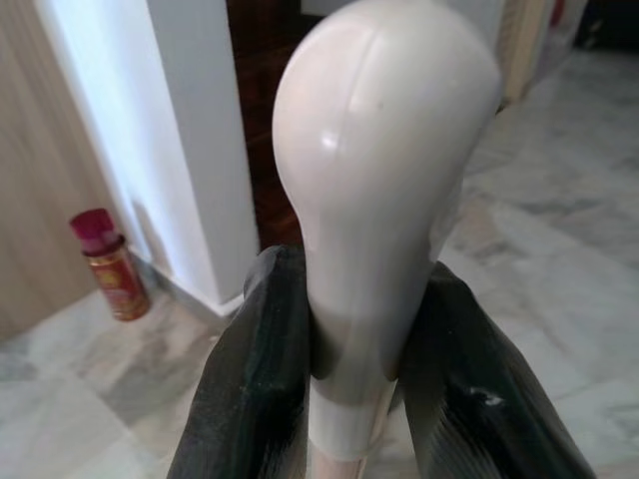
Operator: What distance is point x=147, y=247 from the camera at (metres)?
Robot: 1.156
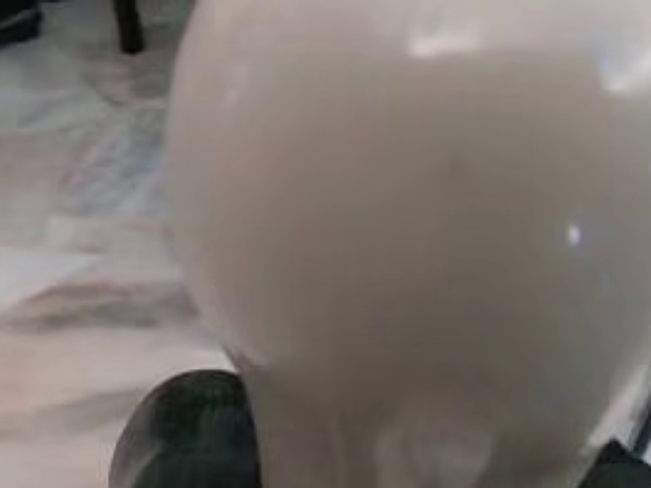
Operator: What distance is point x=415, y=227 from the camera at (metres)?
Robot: 0.060
